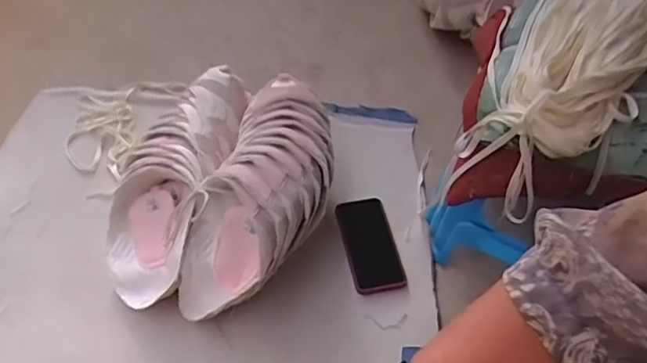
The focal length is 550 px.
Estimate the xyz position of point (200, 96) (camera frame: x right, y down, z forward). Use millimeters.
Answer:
(-198, -137, 884)

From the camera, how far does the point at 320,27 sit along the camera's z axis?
48.03 inches

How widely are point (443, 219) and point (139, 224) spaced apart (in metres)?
0.471

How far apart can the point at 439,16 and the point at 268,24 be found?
0.384 metres

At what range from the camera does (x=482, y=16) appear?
3.727ft

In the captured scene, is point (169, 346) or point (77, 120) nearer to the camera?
point (169, 346)

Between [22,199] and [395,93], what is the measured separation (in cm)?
71.4

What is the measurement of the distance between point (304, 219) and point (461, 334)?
1.642 ft

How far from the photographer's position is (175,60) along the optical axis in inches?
52.29

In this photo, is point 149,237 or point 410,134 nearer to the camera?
point 149,237

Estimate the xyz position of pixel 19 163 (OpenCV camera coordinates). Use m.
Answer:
(-0.523, -0.032, 0.941)

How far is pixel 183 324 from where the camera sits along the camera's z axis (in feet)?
2.595

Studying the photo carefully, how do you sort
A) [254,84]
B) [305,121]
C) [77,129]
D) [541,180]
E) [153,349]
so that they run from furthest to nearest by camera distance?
[254,84]
[77,129]
[305,121]
[153,349]
[541,180]

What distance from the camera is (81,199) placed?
0.919m

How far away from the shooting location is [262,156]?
77.9 centimetres

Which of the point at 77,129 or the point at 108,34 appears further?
the point at 108,34

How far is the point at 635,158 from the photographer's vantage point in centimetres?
59.6

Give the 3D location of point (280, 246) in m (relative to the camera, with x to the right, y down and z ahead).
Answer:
(-0.059, 0.091, 0.762)

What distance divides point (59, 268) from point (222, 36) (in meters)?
0.633

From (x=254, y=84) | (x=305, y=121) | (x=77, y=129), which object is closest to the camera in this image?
(x=305, y=121)

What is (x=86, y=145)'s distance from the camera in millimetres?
995

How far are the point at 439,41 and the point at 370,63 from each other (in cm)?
24.1

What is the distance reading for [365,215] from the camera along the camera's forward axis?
0.914 metres
